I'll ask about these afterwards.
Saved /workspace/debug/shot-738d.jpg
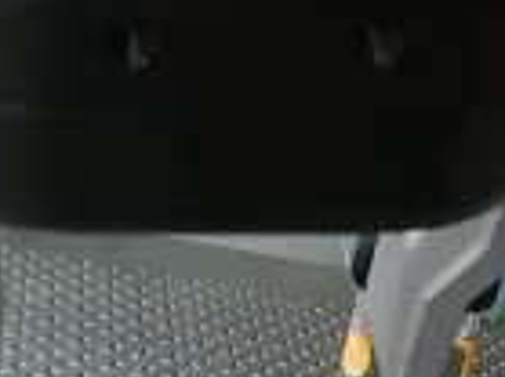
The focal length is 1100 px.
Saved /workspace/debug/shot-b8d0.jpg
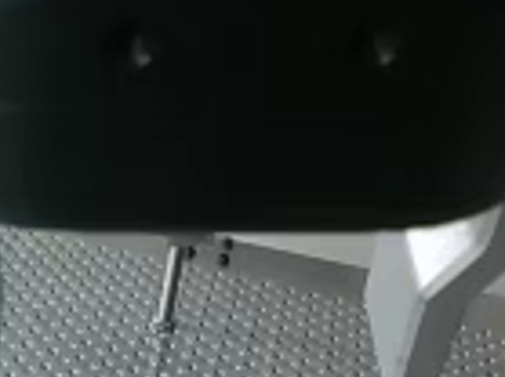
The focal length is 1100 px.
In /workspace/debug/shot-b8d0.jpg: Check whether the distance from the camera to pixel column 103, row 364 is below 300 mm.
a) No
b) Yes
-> a
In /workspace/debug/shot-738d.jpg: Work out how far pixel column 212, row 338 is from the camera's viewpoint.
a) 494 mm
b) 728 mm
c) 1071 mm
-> b
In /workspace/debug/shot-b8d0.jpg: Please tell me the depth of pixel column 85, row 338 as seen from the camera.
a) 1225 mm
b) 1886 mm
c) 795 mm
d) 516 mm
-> c
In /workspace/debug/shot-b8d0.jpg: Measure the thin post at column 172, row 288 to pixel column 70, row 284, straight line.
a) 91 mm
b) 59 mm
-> a
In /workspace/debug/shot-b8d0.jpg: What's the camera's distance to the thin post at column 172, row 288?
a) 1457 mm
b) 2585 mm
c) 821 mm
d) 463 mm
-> c
